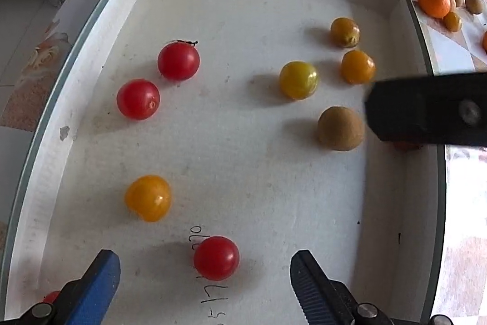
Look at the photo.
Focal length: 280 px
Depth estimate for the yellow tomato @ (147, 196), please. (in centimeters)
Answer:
around 12.1 centimeters
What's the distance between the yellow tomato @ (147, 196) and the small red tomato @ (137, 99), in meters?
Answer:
around 0.049 meters
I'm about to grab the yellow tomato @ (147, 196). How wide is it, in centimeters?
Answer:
around 2.0 centimeters
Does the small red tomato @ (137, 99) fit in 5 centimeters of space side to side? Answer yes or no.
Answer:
yes
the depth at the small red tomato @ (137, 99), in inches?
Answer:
around 5.2 inches
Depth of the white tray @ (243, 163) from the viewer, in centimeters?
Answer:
around 14.2 centimeters
